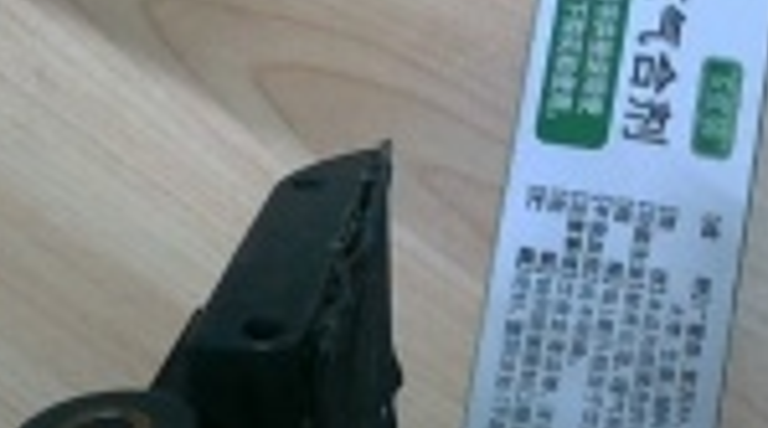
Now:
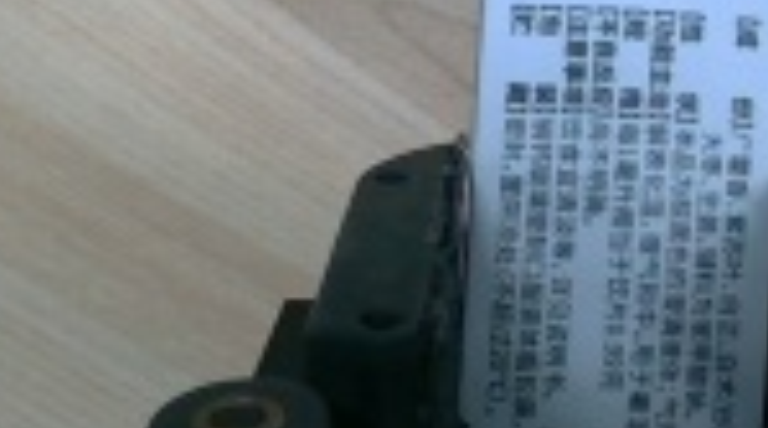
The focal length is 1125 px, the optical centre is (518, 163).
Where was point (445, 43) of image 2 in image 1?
[474, 204]
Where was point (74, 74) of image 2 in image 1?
[149, 224]
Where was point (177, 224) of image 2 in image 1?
hidden
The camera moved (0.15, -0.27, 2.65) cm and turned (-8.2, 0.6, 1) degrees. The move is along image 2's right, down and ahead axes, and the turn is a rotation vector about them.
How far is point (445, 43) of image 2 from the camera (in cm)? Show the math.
Same point in image 1: (474, 204)
Lens distortion: small
Corrected for the turn = (474, 204) rotated by (8.2, -0.6, -1) degrees = (461, 43)
Disparity in x = 461 − 445 = 16 px
Pixels from centre = 461 − 518 = -57 px
Depth = (focal length × move right − pixels from centre × move ahead) ÷ disparity = (1125 × 0.15 − (-57) × 2.65) ÷ 16 = (168.75 − (-151.05)) ÷ 16 = 319.8 ÷ 16 = 20.0 cm
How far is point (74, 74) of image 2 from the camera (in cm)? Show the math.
Same point in image 1: (149, 224)
Lens distortion: small
Corrected for the turn = (149, 224) rotated by (8.2, -0.6, -1) degrees = (135, 69)
Disparity in x = 135 − 74 = 61 px
Pixels from centre = 135 − 518 = -383 px
Depth = (focal length × move right − pixels from centre × move ahead) ÷ disparity = (1125 × 0.15 − (-383) × 2.65) ÷ 61 = (168.75 − (-1014.95)) ÷ 61 = 1183.7 ÷ 61 = 19.4 cm
